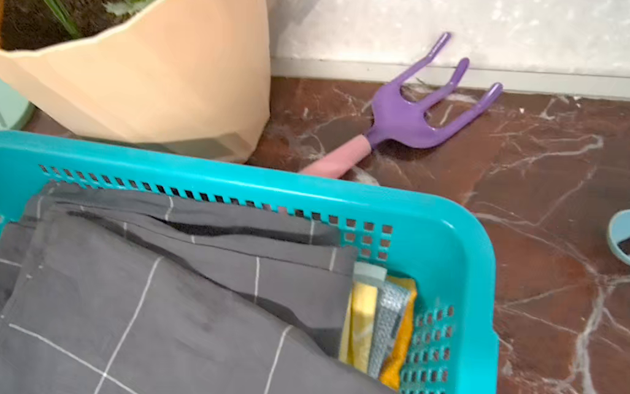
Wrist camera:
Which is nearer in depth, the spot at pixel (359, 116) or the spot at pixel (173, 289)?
The nearer to the camera, of the spot at pixel (359, 116) and the spot at pixel (173, 289), is the spot at pixel (173, 289).

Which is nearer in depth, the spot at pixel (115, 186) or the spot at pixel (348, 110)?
The nearer to the camera, of the spot at pixel (115, 186) and the spot at pixel (348, 110), is the spot at pixel (115, 186).

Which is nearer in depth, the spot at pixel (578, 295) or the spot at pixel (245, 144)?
The nearer to the camera, of the spot at pixel (578, 295) and the spot at pixel (245, 144), is the spot at pixel (578, 295).

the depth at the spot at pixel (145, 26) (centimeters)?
The camera is separated from the spot at pixel (145, 26) by 22.1 cm.

